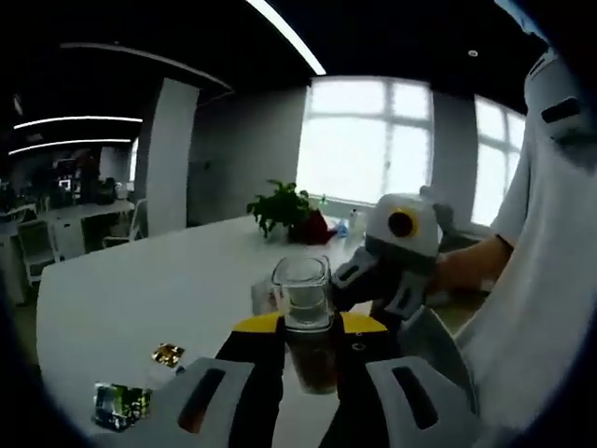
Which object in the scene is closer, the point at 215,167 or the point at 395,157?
the point at 395,157

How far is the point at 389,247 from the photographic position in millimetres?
180

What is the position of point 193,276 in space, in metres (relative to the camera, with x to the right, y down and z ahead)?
(-0.409, 0.197, 0.644)

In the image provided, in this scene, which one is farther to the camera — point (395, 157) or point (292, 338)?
point (395, 157)

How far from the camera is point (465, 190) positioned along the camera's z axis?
185.1 cm

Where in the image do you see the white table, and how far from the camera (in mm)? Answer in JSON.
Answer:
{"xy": [140, 299], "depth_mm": 429}

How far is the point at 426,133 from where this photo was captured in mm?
1961

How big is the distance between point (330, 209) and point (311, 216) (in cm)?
144.8

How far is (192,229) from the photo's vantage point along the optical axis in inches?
47.90

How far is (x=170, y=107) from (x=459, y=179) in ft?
13.35

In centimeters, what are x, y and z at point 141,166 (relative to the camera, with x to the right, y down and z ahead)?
(-237.4, -84.7, 209.8)

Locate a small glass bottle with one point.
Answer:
[305, 322]

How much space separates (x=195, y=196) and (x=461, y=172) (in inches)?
172.59

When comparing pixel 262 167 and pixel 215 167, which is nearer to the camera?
pixel 262 167

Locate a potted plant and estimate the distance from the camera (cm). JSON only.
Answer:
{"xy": [283, 207], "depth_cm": 109.4}

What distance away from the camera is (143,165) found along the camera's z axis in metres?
2.08

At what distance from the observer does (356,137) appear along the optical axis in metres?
2.33

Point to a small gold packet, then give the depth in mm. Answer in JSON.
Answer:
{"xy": [167, 354], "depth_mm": 287}

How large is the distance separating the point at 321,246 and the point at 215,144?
3005mm

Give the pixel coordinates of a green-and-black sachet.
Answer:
(122, 405)

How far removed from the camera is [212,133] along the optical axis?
10.133ft

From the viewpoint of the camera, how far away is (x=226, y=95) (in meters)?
2.88
